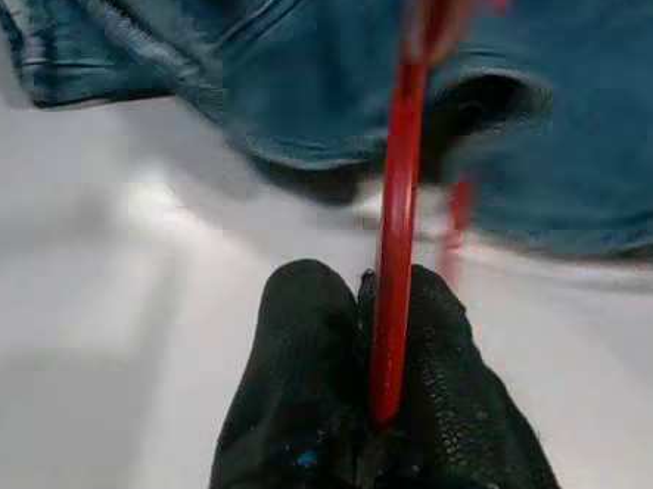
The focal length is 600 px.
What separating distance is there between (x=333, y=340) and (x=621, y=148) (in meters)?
0.167

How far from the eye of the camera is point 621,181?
7.63 inches

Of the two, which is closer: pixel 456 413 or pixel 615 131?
pixel 456 413

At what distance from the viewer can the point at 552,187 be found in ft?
0.659

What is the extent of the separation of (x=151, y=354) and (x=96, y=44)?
10.1cm

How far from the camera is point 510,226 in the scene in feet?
0.669

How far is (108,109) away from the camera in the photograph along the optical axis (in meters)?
0.178

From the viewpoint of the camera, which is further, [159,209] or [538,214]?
[538,214]

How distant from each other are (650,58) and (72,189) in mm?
217

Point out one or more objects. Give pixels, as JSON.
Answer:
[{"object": "red hanger", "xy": [398, 240]}]

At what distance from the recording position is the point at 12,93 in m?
0.171

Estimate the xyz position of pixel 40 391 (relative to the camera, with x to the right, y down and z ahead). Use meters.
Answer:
(-0.064, 0.033, 0.133)

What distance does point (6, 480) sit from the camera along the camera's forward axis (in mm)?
122

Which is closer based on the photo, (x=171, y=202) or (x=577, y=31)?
(x=171, y=202)

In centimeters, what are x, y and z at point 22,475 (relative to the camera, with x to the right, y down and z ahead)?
(-6.4, 4.8, 12.4)

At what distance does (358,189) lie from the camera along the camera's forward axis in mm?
192

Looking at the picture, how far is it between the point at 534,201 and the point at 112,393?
14.4 cm

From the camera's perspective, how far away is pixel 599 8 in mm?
250
